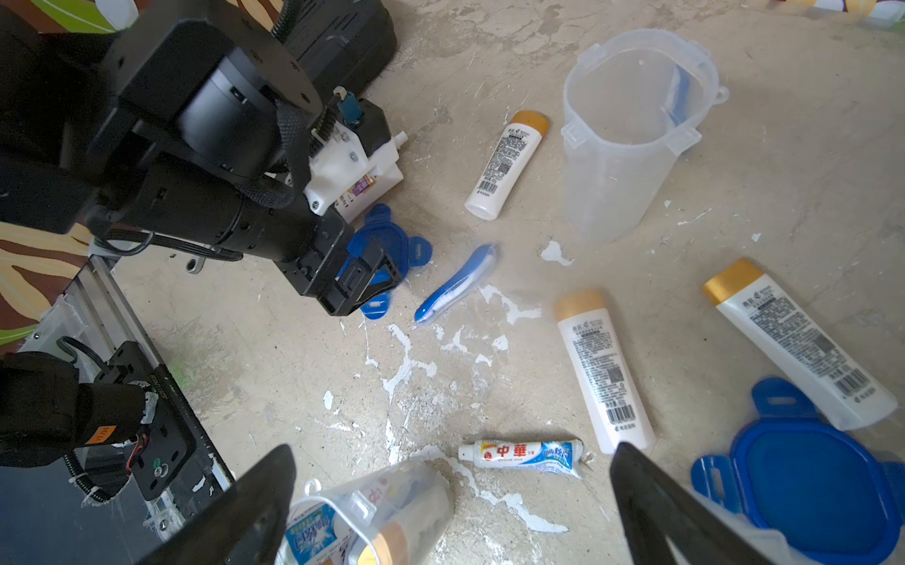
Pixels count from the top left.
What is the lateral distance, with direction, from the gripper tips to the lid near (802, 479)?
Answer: 23.9 cm to the right
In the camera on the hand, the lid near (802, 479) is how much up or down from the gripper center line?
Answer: 12.2 cm down
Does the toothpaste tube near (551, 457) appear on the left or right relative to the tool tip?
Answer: Right
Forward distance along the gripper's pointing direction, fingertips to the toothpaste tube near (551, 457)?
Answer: Roughly 10.7 cm
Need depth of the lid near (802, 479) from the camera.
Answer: Roughly 21.6 cm
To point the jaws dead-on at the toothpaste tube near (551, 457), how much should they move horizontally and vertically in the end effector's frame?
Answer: 8.0 cm to the right, then 14.4 cm down
